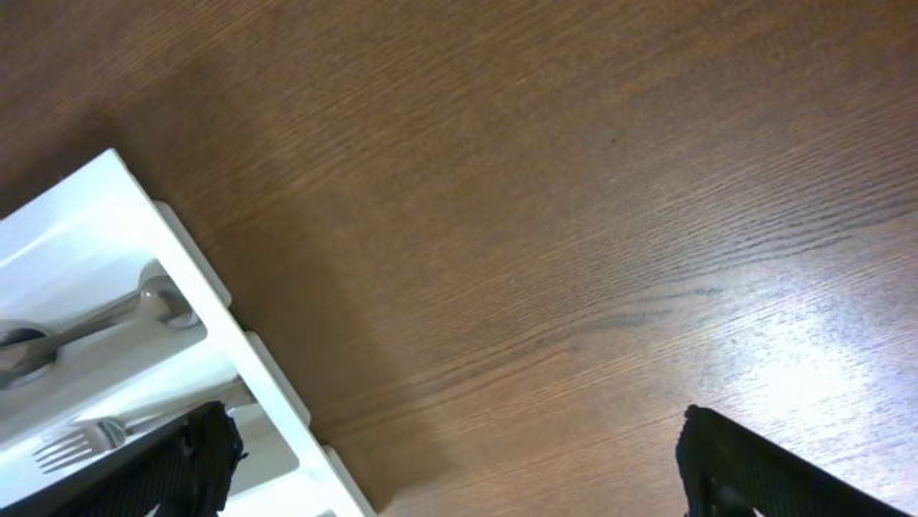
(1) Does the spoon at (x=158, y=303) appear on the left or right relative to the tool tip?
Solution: left
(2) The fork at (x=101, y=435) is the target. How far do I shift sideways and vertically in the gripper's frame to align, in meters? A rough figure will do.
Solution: left: 0.26 meters, down: 0.19 meters
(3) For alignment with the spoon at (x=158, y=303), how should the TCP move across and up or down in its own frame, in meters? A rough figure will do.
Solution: left: 0.21 meters, down: 0.09 meters
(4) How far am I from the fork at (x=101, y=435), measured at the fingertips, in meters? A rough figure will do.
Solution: about 0.36 meters
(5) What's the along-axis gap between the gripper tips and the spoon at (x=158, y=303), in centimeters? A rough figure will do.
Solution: about 20 centimeters
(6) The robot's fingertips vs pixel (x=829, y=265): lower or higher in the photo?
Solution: lower
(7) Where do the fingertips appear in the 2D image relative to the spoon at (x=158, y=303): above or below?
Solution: below
